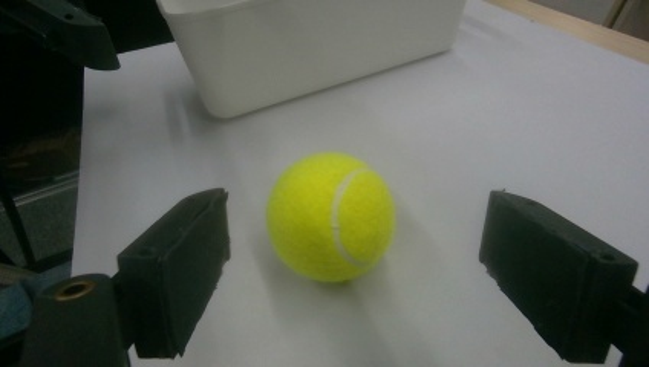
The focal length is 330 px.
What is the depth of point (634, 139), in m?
0.247
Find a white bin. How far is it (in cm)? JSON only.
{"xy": [268, 49], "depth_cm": 26.3}
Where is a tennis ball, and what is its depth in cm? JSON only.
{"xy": [329, 210], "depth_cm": 14.4}
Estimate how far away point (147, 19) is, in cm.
105.2
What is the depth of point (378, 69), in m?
0.326
